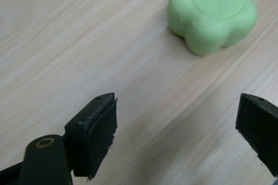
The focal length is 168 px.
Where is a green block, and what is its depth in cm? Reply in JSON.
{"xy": [212, 21], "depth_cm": 11.2}
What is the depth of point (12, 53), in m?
0.14
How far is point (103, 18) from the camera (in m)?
0.15
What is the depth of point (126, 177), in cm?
12.4
